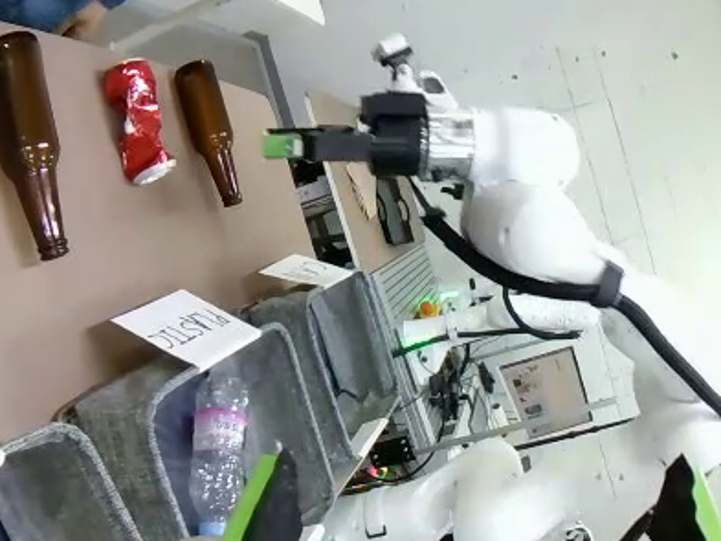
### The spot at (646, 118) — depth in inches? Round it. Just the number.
122

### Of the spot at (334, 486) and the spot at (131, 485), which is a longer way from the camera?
spot at (334, 486)

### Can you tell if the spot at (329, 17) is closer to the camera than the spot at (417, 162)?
nope

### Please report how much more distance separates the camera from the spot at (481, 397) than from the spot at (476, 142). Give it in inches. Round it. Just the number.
76

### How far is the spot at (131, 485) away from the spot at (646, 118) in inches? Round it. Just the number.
128

